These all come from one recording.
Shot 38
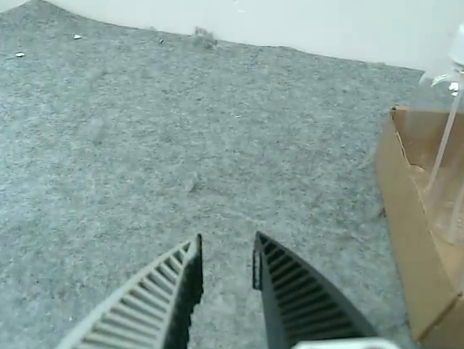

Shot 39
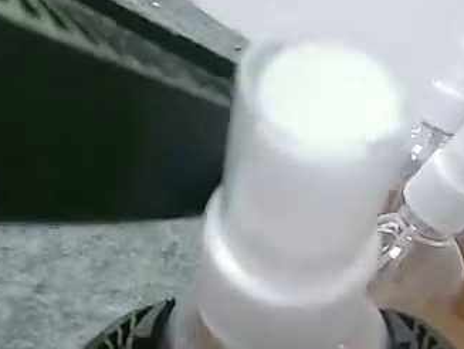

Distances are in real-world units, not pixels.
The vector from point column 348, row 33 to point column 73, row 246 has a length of 29 cm.
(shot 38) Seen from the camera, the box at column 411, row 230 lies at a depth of 25 cm.
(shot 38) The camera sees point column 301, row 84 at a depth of 44 cm.
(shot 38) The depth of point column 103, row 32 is 52 cm.
